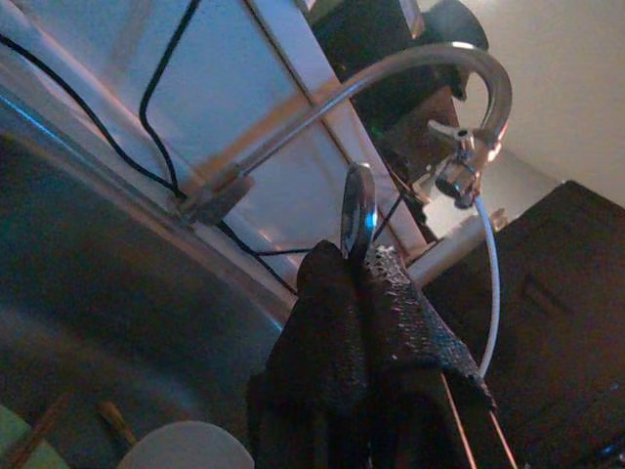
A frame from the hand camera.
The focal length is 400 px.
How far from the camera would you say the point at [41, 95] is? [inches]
13.1in
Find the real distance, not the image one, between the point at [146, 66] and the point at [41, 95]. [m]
0.092m
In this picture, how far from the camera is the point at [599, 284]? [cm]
47.0cm
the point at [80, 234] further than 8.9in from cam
Yes
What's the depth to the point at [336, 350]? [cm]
6.0cm
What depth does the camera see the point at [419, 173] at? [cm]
64.0cm
